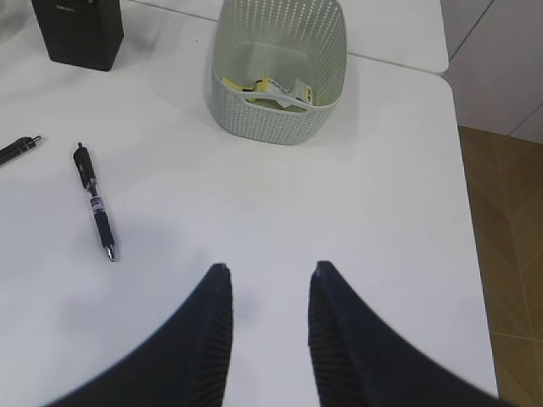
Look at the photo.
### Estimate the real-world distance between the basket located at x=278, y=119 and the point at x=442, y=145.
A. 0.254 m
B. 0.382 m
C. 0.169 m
A

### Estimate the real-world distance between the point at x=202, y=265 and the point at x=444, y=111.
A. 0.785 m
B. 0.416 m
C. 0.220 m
B

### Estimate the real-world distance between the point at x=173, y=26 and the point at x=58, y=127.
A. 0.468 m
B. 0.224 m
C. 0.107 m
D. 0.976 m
B

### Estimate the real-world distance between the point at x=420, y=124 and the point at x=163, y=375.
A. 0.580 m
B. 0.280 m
A

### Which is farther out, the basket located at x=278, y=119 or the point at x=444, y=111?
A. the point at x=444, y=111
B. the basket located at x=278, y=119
A

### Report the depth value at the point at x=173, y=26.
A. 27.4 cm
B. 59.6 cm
B

